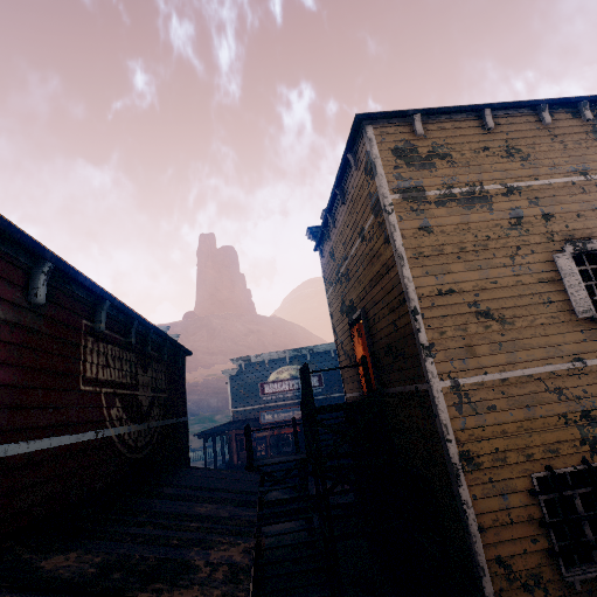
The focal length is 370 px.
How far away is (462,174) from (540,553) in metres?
7.25

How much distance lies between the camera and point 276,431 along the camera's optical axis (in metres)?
27.3

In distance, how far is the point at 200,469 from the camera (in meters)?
8.21

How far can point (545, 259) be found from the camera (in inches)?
318

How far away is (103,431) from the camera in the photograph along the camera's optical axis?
19.3 ft

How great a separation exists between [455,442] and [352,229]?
617 centimetres

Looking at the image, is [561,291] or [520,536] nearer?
[520,536]

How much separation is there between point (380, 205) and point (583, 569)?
7.27m

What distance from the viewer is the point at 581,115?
30.4ft

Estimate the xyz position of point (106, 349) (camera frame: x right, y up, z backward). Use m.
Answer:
(-3.26, -0.86, -6.32)

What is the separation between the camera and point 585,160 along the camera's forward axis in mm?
8892

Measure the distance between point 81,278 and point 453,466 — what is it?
22.1 feet

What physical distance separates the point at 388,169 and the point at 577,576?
7.94m

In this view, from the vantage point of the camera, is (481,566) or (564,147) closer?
(481,566)

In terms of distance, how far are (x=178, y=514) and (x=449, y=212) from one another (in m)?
7.48

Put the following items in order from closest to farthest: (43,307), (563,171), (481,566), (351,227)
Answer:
(43,307)
(481,566)
(563,171)
(351,227)

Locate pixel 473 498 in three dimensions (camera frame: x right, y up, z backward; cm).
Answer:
(296, -335, -675)

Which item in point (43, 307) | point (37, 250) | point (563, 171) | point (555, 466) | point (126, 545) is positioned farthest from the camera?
point (563, 171)

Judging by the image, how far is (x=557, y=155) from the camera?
8865mm

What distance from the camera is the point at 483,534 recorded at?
21.7ft

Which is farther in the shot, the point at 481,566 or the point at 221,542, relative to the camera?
the point at 481,566

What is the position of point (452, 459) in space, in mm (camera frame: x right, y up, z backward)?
(2676, -2772, -6861)

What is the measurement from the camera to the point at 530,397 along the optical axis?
7296 millimetres
